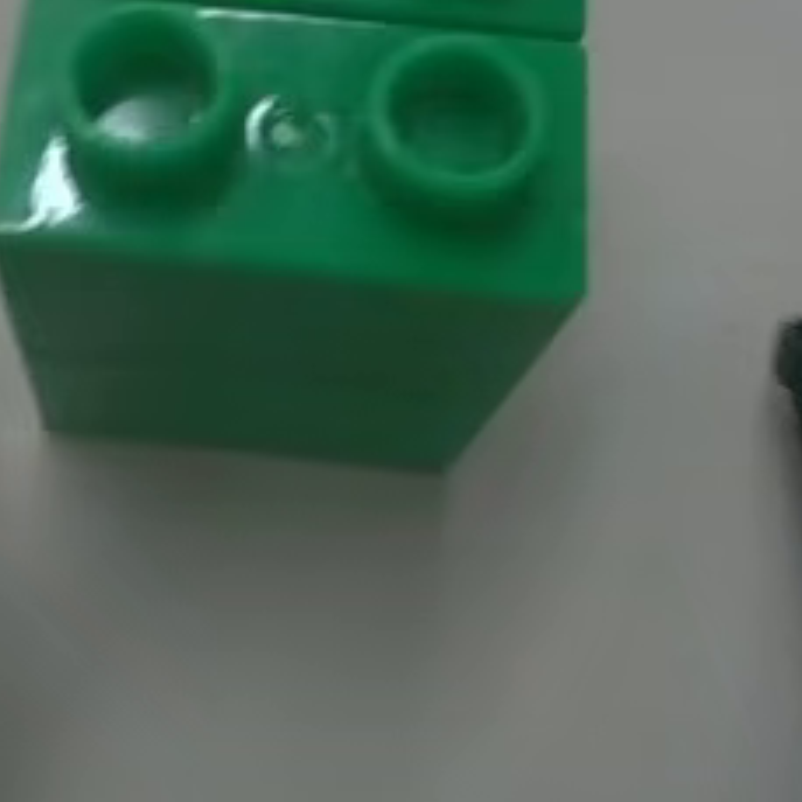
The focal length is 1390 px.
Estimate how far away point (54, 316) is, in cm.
8.5
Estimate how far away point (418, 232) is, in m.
0.075
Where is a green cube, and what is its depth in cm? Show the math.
Pixel: (302, 159)
Edge pixels: (9, 88), (584, 144)
Apparent size = sqrt((584 - 9)^2 + (144 - 88)^2) = 578 px
Physical size ≈ 3.2 cm
Depth = focal length * physical size / apparent size = 1390 * 3.2 / 578 = 7.7 cm
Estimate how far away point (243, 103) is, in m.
0.076
